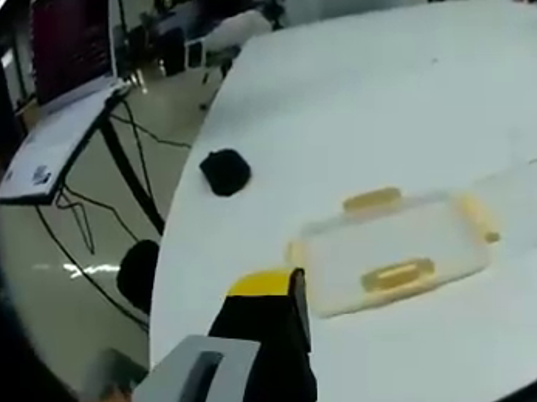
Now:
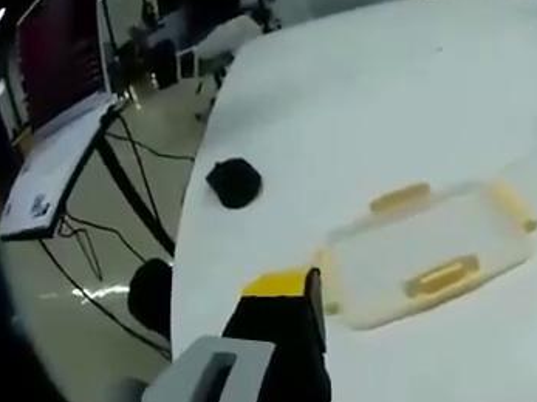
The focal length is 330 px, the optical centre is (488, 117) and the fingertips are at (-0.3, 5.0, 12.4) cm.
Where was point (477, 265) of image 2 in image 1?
[432, 268]
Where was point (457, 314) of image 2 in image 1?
[412, 313]
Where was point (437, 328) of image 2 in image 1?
[392, 324]
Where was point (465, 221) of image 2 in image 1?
[431, 228]
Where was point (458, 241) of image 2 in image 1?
[418, 247]
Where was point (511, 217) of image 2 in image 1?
[474, 228]
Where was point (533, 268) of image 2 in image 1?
[490, 276]
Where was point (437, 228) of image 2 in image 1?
[404, 231]
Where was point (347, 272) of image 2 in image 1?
[316, 264]
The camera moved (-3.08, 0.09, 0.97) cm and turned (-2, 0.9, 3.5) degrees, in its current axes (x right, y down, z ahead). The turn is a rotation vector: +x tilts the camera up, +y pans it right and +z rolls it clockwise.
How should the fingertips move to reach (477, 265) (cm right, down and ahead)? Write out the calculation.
Match in image 1: (432, 268)
Lens distortion: too large to triangulate
Depth by eye: about 23.5 cm
Right of the camera: about -0.8 cm
Down from the camera: about 11.3 cm
Offset = (right, down, depth) - fingertips = (-0.8, 11.3, 23.5) - (-0.3, 5.0, 12.4) = (-0.5, 6.3, 11.1) cm
Is that point where the fingertips would close? no
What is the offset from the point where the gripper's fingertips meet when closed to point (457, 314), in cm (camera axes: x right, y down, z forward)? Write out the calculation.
Match in image 1: (412, 313)
Lens distortion: too large to triangulate
Depth by eye: about 21.9 cm
Right of the camera: about -2.4 cm
Down from the camera: about 15.1 cm
Offset = (right, down, depth) - fingertips = (-2.4, 15.1, 21.9) - (-0.3, 5.0, 12.4) = (-2.1, 10.1, 9.5) cm
Is that point where the fingertips would close? no
